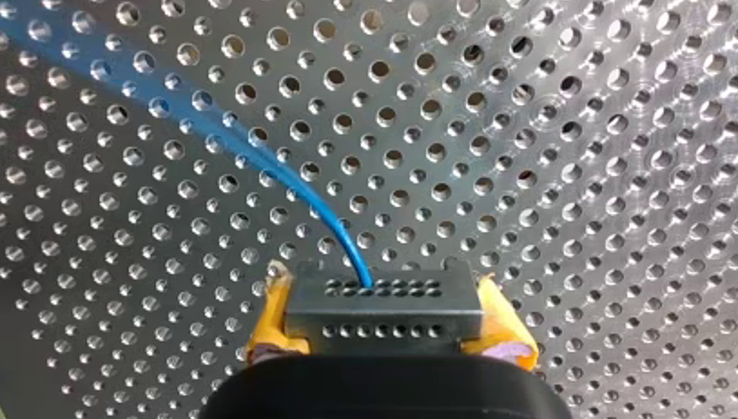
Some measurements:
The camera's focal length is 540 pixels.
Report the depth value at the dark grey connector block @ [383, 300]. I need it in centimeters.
Measured from the camera, the dark grey connector block @ [383, 300] is 12 centimeters away.
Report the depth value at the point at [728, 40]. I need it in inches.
The point at [728, 40] has a depth from the camera of 9 inches.
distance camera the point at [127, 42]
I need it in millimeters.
Looking through the camera, the point at [127, 42] is about 238 millimeters away.
